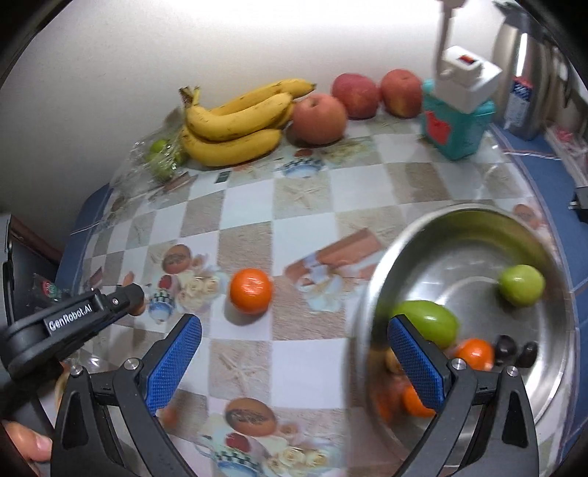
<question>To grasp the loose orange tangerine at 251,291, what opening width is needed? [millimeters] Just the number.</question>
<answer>38</answer>
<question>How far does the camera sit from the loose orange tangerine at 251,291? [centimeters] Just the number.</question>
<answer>18.2</answer>
